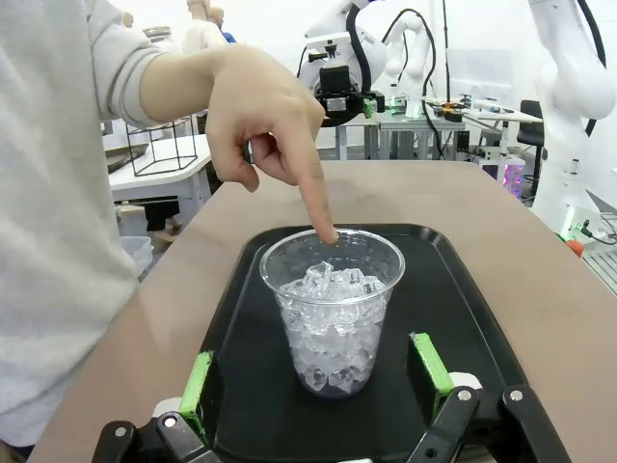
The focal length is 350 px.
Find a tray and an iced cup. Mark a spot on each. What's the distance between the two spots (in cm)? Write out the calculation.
Tray: pixel (273, 420), depth ≈ 23.1 cm
Iced cup: pixel (333, 288), depth ≈ 23.9 cm
Gap in the image plane ≈ 10.5 cm
Depth gap = 23.9 - 23.1 = 0.8 cm
Straight-line distance = √(gap in the image plane² + depth gap²) = √(10.5² + 0.8²) = 10.5 cm
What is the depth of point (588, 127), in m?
0.576
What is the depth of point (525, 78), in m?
3.199
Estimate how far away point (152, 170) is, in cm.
82.0
